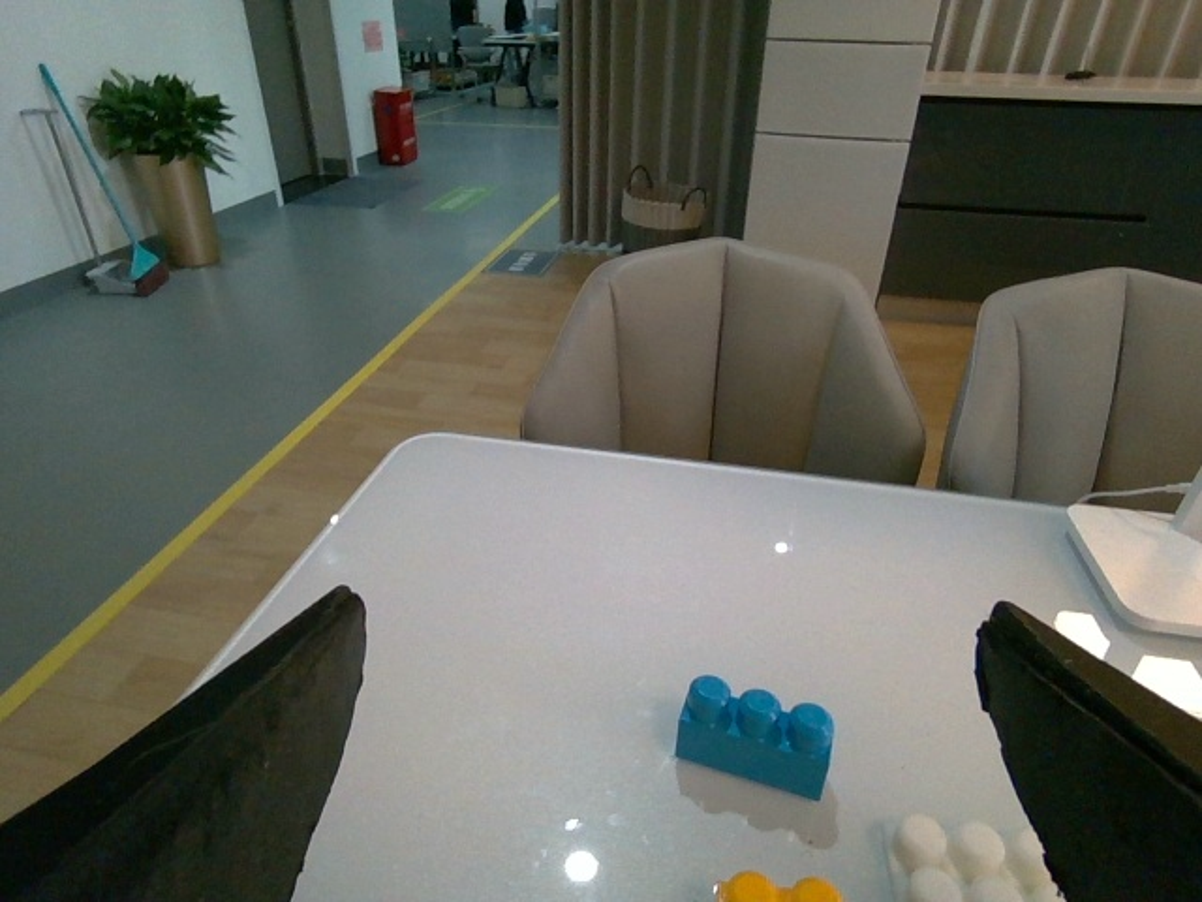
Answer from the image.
the blue brick depth value (m): 0.456
length estimate for the blue brick (m): 0.089
